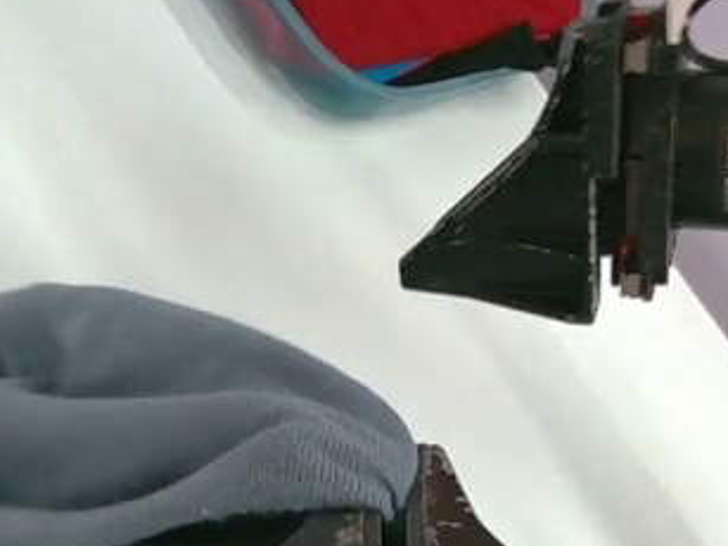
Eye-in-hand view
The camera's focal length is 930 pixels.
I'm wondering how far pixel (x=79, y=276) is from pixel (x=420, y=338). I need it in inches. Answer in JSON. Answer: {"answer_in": 9.8}
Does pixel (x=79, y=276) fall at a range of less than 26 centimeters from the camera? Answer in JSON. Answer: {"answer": false}
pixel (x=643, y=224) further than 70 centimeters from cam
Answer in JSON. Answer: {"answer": false}
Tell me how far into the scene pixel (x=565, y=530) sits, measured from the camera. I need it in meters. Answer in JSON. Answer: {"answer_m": 0.680}
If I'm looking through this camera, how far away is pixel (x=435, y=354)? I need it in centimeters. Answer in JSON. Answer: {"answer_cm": 70.2}
